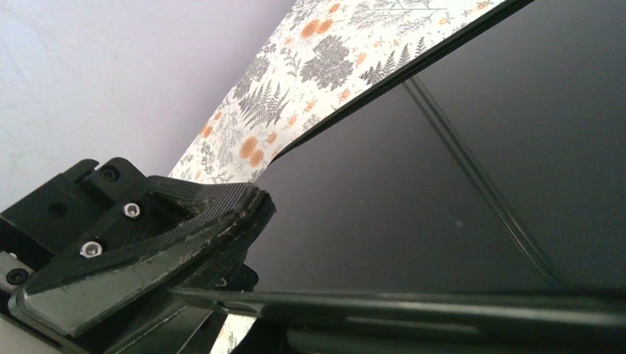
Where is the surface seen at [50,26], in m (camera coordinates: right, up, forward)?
(-0.443, 0.257, 0.528)

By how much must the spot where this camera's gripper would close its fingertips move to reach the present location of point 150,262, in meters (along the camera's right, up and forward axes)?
(-0.050, 0.010, -0.003)

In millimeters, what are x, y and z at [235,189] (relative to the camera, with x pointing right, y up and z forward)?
(-27, -3, 106)

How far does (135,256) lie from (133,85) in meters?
0.65

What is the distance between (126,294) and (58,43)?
0.65 m

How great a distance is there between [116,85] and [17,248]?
59.7cm

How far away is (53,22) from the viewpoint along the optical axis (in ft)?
1.73

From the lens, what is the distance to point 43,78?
556 millimetres

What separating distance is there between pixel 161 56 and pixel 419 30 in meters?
0.50

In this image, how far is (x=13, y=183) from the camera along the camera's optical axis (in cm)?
61.3

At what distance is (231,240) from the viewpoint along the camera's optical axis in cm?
9.9

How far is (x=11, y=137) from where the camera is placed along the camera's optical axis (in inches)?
22.71

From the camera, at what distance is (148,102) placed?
2.145 ft

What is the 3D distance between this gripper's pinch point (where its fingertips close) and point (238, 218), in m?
0.03

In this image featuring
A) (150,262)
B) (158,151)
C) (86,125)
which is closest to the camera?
(150,262)

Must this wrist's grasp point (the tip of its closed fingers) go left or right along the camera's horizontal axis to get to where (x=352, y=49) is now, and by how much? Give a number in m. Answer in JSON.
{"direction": "right", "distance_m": 0.053}

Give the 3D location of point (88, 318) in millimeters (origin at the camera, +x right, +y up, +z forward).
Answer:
(-71, -43, 98)

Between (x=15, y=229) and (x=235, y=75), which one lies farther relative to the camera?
(x=235, y=75)

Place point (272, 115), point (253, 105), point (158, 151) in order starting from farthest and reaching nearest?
point (158, 151) > point (253, 105) > point (272, 115)

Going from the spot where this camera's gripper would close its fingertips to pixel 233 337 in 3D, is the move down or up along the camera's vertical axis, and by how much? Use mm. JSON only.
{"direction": "down", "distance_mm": 152}

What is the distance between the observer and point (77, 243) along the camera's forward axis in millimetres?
114

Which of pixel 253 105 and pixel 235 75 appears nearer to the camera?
pixel 253 105

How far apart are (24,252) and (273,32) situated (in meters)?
0.63

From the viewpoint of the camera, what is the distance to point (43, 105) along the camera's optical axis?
575 millimetres

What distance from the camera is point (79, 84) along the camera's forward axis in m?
0.58

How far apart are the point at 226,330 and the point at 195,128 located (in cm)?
48.5

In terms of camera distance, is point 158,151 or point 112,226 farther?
point 158,151
